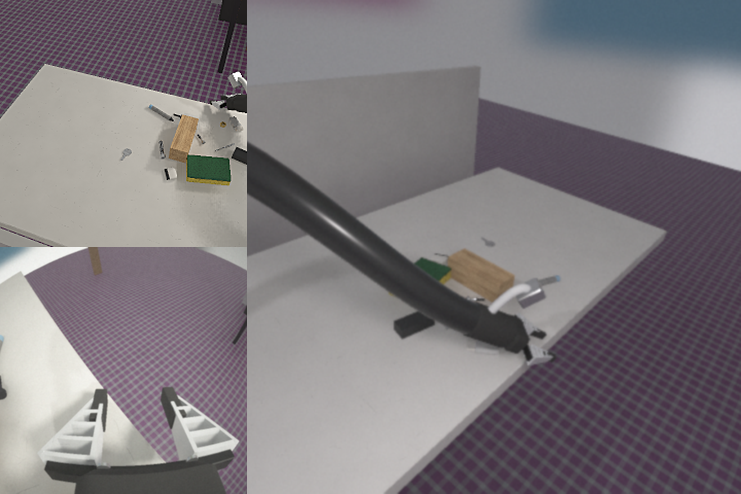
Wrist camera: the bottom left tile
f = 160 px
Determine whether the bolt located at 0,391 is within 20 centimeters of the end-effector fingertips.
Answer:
yep
